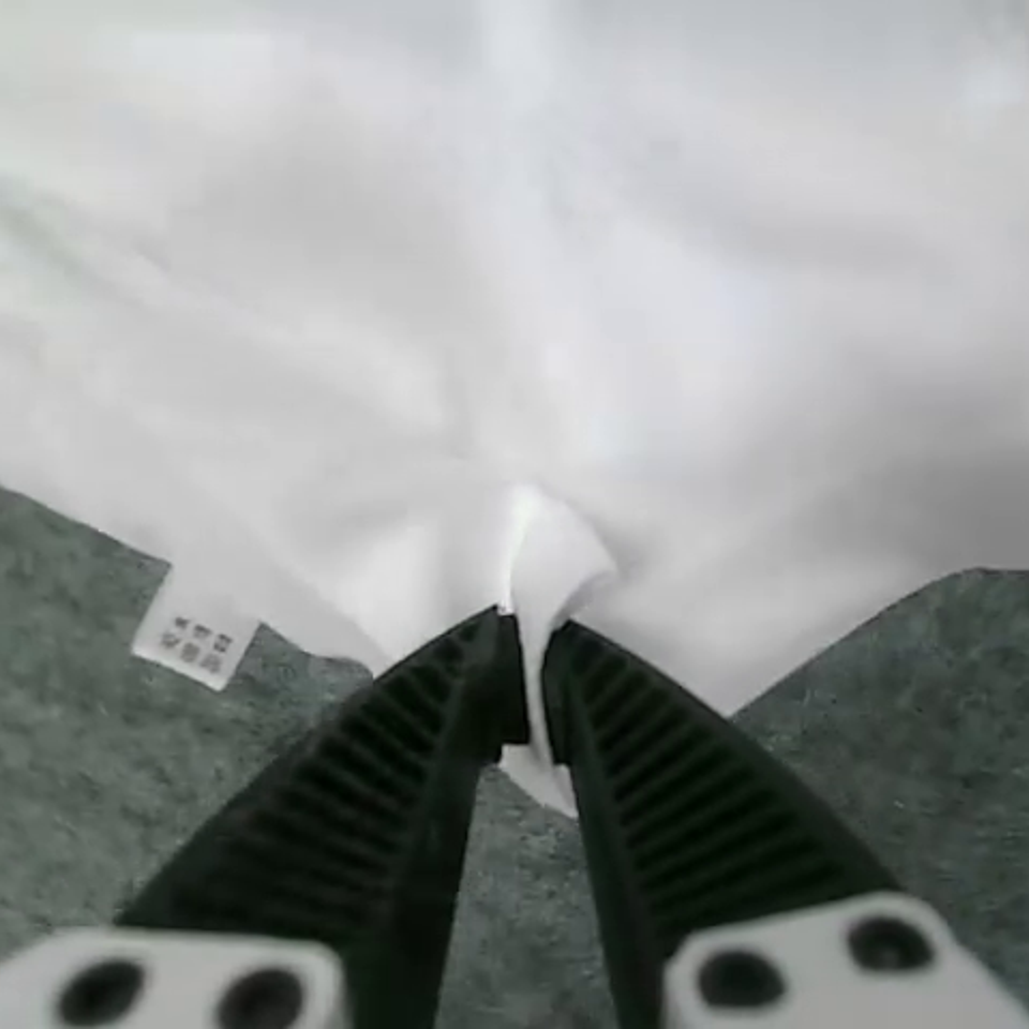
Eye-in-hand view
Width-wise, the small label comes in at 20 mm.
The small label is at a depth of 191 mm.
